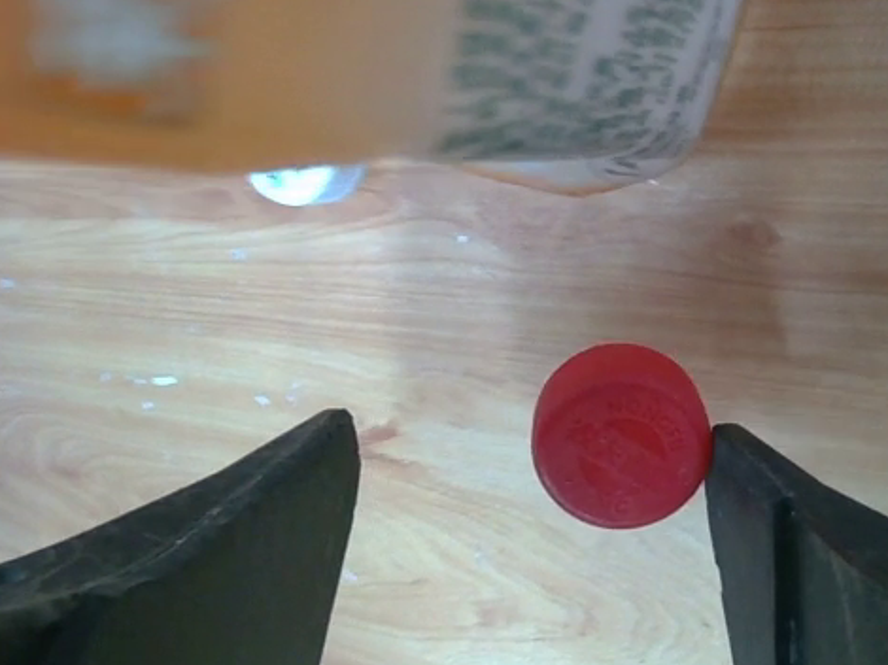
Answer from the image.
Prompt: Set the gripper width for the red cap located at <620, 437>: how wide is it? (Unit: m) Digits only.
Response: 0.029

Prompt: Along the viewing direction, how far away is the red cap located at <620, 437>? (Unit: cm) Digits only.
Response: 13.1

